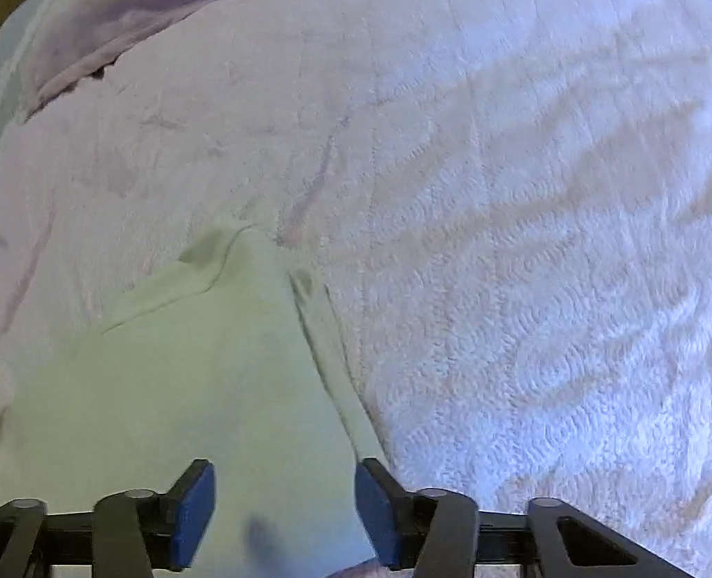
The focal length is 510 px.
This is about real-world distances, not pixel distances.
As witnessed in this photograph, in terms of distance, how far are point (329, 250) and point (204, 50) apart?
12.98 inches

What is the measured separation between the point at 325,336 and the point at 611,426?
6.23 inches

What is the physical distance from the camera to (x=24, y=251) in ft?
1.49

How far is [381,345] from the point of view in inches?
10.77

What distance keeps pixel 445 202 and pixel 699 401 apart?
0.18 m

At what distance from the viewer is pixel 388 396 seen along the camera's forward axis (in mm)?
258

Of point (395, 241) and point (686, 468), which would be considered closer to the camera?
point (686, 468)

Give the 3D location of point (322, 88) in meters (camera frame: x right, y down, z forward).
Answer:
(-0.023, -0.164, 0.397)

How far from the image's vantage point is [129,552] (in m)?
0.07

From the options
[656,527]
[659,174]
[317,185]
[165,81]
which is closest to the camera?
[656,527]

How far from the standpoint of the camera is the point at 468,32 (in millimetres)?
372

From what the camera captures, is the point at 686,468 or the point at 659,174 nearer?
the point at 686,468

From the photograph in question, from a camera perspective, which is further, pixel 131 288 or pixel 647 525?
pixel 131 288

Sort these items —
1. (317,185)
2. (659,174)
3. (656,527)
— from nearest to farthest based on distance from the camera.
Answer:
(656,527)
(659,174)
(317,185)

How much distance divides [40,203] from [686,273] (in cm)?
58.8

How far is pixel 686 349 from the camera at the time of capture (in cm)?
21.6

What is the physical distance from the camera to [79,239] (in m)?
0.42

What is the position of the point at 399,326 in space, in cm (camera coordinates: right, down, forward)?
(2.4, 2.0, 27.6)

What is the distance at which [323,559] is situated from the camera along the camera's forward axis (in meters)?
0.21

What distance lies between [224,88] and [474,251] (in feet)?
0.98

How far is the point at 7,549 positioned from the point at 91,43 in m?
0.69

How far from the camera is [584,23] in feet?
1.12

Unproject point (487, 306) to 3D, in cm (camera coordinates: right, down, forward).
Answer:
(6.9, 0.8, 26.5)
